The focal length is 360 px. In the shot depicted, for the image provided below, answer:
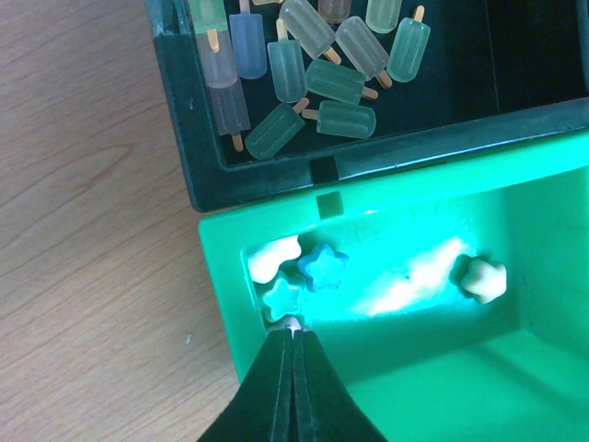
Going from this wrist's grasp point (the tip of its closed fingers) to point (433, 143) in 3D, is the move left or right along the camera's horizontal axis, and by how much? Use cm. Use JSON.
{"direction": "right", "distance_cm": 3.8}

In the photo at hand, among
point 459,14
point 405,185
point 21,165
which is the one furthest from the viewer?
point 459,14

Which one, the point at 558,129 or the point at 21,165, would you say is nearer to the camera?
the point at 558,129

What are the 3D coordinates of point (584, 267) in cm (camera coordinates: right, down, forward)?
(13.3, 2.0, 16.1)

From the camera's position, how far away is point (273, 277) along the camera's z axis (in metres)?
0.158

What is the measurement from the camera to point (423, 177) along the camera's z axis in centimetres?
10.0

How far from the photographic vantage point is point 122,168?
15.7 centimetres

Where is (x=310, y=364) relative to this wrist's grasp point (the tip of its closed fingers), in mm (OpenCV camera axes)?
(3, -6, -24)

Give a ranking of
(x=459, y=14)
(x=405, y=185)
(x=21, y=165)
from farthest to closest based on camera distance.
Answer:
(x=459, y=14), (x=21, y=165), (x=405, y=185)

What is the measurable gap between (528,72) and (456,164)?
0.102 metres

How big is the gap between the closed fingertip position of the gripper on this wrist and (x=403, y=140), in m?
0.064

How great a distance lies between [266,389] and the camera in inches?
2.44

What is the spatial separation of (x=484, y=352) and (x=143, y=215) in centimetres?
18.6

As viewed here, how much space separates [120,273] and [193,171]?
9.9cm

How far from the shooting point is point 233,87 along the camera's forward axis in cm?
15.4

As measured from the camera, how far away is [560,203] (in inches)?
6.47

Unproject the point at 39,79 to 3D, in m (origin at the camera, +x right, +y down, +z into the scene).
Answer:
(-0.104, -0.059, 0.147)

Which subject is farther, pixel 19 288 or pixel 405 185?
pixel 19 288

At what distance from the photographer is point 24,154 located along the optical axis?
0.490 ft

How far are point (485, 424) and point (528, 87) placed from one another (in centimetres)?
15.1

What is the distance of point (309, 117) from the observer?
162mm

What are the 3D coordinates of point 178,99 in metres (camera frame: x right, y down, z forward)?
(-0.027, -0.029, 0.084)

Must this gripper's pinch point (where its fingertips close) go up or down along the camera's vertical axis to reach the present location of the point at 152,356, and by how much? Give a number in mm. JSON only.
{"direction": "down", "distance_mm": 29}

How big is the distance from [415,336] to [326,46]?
0.496ft

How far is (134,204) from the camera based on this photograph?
0.160m

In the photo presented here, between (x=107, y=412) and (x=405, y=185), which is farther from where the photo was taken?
(x=107, y=412)

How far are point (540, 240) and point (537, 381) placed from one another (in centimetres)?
6.7
